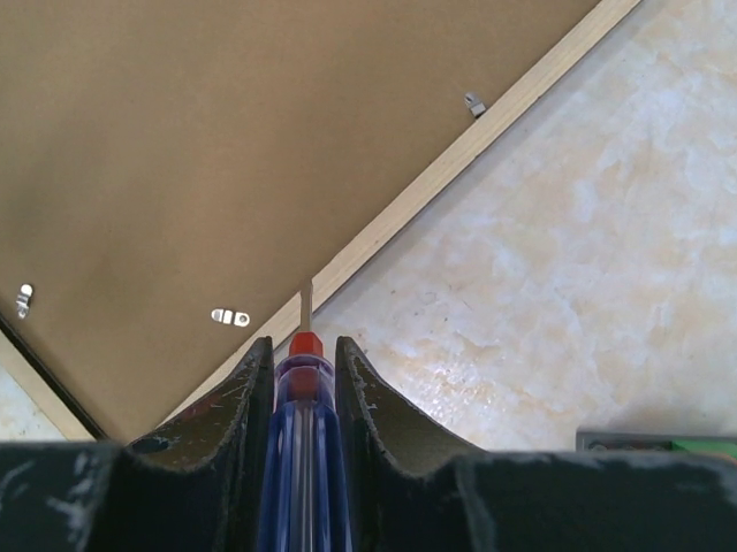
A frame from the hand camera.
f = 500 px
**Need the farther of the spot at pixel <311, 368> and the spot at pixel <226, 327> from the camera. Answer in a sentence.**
Ranking the spot at pixel <311, 368> and the spot at pixel <226, 327> by depth, the farther comes out as the spot at pixel <226, 327>.

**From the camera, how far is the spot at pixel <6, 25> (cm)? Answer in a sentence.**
The range from the camera to the spot at pixel <6, 25> is 31.3 cm.

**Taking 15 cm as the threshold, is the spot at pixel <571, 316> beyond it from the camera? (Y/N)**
Y

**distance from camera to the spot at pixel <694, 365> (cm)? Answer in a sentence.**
Looking through the camera, the spot at pixel <694, 365> is about 30.7 cm away.

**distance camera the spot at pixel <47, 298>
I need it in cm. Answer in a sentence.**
The distance between the camera and the spot at pixel <47, 298> comes out to 30.7 cm.

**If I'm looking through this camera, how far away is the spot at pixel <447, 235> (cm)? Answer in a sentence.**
The distance between the lens and the spot at pixel <447, 235> is 30.9 cm.

